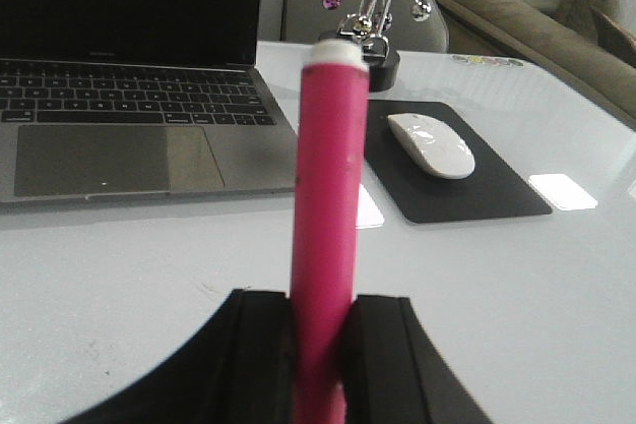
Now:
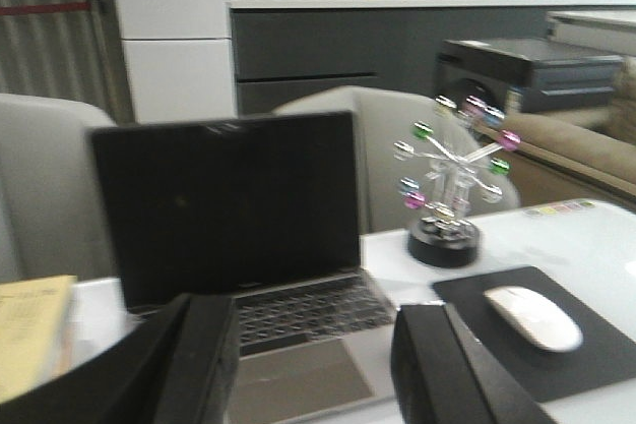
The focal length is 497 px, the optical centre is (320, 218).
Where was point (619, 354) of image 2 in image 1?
[510, 194]
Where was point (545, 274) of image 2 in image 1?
[455, 111]
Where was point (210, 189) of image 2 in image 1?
out of view
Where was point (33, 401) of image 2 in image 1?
on the gripper
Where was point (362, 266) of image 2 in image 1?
[253, 65]
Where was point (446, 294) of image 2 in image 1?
hidden
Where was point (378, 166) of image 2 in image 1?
out of view
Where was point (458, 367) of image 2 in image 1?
on the gripper
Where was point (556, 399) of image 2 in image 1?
[434, 222]
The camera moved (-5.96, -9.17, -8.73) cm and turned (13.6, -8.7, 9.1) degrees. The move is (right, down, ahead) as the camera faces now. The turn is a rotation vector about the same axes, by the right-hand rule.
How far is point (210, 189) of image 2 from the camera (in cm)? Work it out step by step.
Same point in image 1: out of view, so can't triangulate
Depth: about 56.8 cm
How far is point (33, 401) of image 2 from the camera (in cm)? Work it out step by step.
Same point in image 1: it moves with the camera, so can't triangulate
Depth: about 7.0 cm
